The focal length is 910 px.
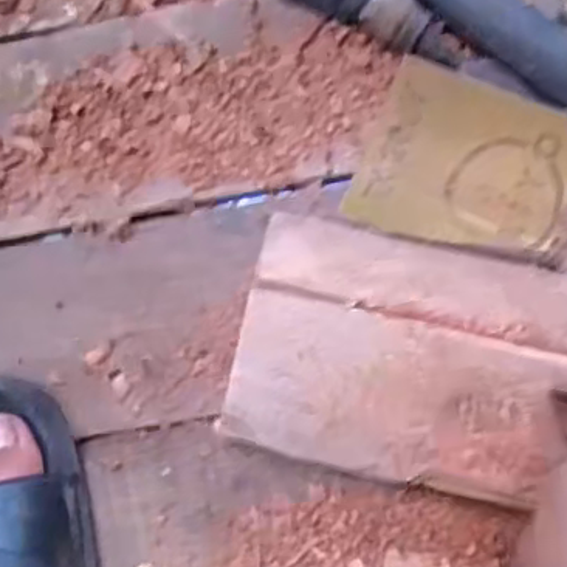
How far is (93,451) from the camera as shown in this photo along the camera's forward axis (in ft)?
1.519

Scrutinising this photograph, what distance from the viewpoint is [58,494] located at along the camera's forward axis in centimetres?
43.1

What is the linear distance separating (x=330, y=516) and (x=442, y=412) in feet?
0.301

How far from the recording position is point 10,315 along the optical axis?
46.6 cm

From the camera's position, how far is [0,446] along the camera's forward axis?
430 millimetres

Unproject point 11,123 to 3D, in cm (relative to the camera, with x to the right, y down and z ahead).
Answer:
(-14.1, -8.3, 46.8)

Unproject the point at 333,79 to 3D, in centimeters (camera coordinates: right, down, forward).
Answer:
(2.5, -10.2, 46.7)

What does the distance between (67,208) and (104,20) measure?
0.099m

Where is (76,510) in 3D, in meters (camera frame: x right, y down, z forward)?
(-0.101, 0.111, 0.438)

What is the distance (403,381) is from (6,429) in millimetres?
191

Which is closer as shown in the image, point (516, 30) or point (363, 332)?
point (363, 332)

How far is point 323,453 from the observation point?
1.338 ft

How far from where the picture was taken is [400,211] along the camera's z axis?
1.503 ft

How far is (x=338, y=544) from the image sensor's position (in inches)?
17.93

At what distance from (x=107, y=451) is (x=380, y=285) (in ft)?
0.544

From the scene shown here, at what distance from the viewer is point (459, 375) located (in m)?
0.405

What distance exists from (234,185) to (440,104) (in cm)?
10.9

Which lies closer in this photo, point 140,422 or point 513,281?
point 513,281

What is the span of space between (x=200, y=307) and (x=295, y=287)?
2.76 inches

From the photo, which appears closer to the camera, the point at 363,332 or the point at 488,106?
the point at 363,332

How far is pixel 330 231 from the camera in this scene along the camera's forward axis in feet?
1.374
